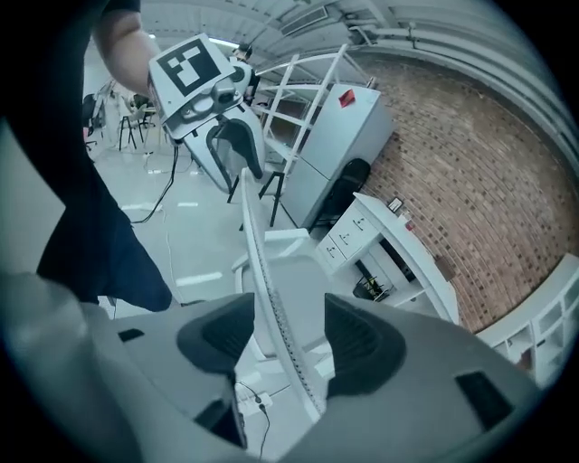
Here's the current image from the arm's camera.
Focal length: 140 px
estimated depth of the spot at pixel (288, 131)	230.9 cm
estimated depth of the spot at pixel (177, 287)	68.5 cm
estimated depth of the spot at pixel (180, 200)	115.2 cm
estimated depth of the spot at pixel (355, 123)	83.2 cm
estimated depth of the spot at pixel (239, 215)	134.5 cm
